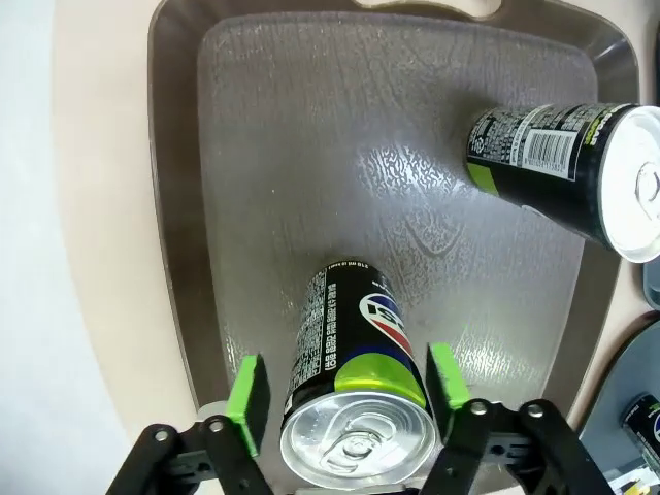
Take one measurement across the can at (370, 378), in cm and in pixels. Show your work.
True span ≈ 4.7 cm
Endpoints: (294, 367), (423, 386)
Span in the image = sqrt((423 - 294)^2 + (386 - 367)^2) = 130 px
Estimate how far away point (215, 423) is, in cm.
9.6
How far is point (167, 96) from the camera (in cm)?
16.2
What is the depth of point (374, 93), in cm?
18.1
